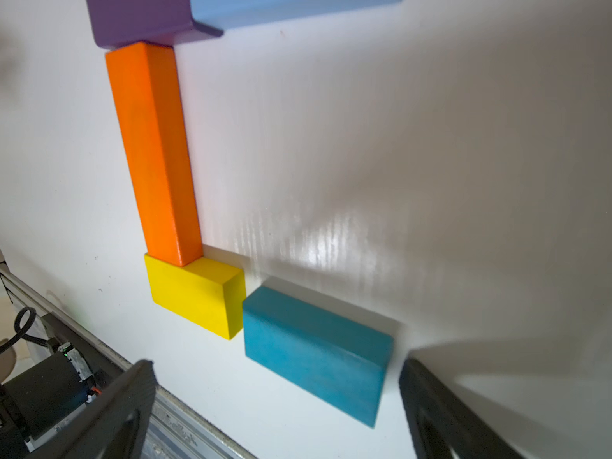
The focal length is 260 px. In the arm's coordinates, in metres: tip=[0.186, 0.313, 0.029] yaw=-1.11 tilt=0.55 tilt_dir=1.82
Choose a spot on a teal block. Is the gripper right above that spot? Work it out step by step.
Teal block: pixel (313, 351)
Where the gripper would land: (288, 359)
Error right in the picture ≈ 0.011 m
Error up in the picture ≈ 0.008 m
Picture right, in the arm's axes = (cos(yaw), sin(yaw)) = (cos(-1.11), sin(-1.11)) = (0.445, -0.896)
Picture up, in the arm's axes = (-sin(yaw), cos(yaw)) = (0.896, 0.445)
Move = error right × picture right + error up × picture up = 0.011 × (0.445, -0.896) + 0.008 × (0.896, 0.445) = (0.012, -0.006) m
Goal = tip + move = (0.186, 0.313) + (0.012, -0.006) = (0.198, 0.307) m
Length of the move = √(0.012² + (-0.006)²) = 0.013 m
Lined up (within 0.02 m)? 0.013 < 0.02, so yes
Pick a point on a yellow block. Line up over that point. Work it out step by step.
Yellow block: pixel (196, 295)
Where the gripper would land: (288, 359)
Error right in the picture ≈ -0.053 m
Error up in the picture ≈ 0.008 m
Picture right, in the arm's axes = (cos(yaw), sin(yaw)) = (cos(-1.11), sin(-1.11)) = (0.445, -0.896)
Picture up, in the arm's axes = (-sin(yaw), cos(yaw)) = (0.896, 0.445)
Move = error right × picture right + error up × picture up = -0.053 × (0.445, -0.896) + 0.008 × (0.896, 0.445) = (-0.016, 0.051) m
Goal = tip + move = (0.186, 0.313) + (-0.016, 0.051) = (0.170, 0.364) m
Length of the move = √((-0.016)² + 0.051²) = 0.053 m
Lined up to begin with (within 0.02 m)? 0.053 ≥ 0.02, so no
